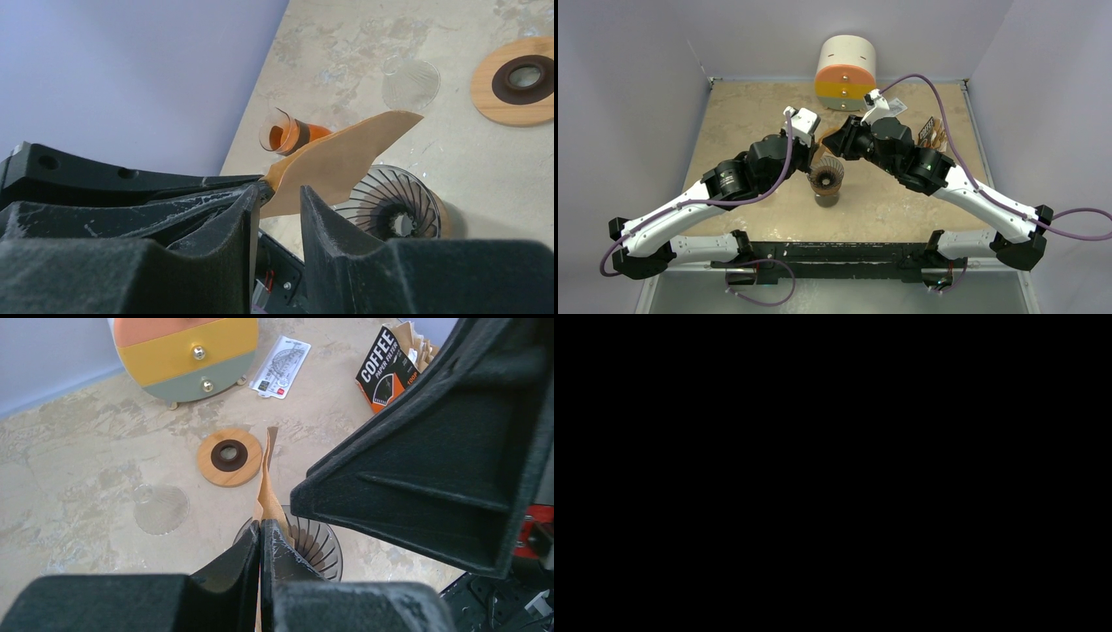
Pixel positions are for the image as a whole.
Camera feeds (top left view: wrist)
Counting only the direction the gripper points, the dripper at pixel (392, 210) is ahead of the jaw tips by 75mm.
Lining my fingers up with the dripper at pixel (392, 210) takes a sideways move of 126mm right.
Right now, the coffee filter at pixel (345, 157) is 56mm from the gripper tips.
